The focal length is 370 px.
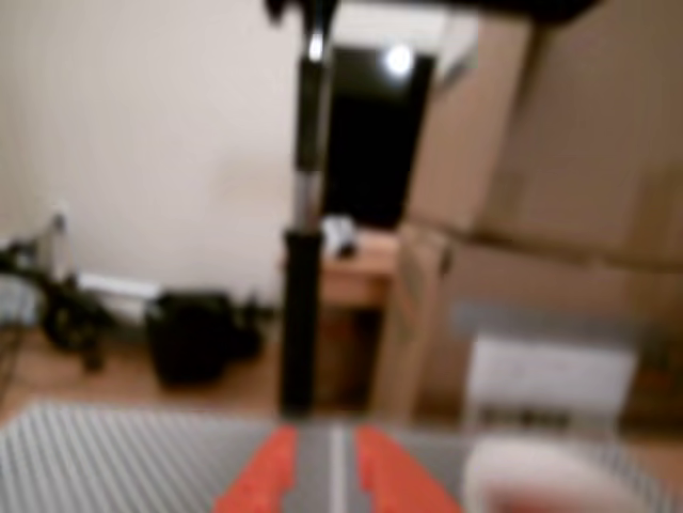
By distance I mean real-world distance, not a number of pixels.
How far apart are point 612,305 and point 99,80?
156.6 centimetres

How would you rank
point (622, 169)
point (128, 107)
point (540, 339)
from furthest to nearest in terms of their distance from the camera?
point (128, 107) > point (540, 339) > point (622, 169)

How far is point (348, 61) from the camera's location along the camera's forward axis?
3.458ft

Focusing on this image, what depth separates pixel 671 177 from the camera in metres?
0.410

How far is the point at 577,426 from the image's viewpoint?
0.514 meters

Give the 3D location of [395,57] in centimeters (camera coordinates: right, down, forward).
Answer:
(15.9, -58.0, 105.5)

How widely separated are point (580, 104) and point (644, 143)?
0.291 feet

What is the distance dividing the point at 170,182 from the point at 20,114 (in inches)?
22.05

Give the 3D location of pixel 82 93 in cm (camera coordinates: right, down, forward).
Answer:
(-88.8, -58.2, 127.8)

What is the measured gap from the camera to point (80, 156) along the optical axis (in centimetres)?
133.4

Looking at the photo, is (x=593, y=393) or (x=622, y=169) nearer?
(x=622, y=169)

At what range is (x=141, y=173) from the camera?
1.353 meters

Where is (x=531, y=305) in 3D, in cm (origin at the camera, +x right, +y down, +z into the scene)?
(23.4, 5.3, 45.2)

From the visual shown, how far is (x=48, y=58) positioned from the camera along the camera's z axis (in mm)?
1244

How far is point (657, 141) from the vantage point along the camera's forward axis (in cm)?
39.9

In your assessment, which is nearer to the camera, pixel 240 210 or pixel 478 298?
pixel 478 298

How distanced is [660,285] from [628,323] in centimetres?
5.8

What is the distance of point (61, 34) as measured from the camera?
122.7 centimetres

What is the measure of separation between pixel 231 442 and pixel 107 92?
1.430 m

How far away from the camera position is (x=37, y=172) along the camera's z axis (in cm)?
134.5

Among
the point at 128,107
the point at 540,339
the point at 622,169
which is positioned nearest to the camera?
the point at 622,169

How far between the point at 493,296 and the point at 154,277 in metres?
1.362

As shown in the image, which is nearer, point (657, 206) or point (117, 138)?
point (657, 206)
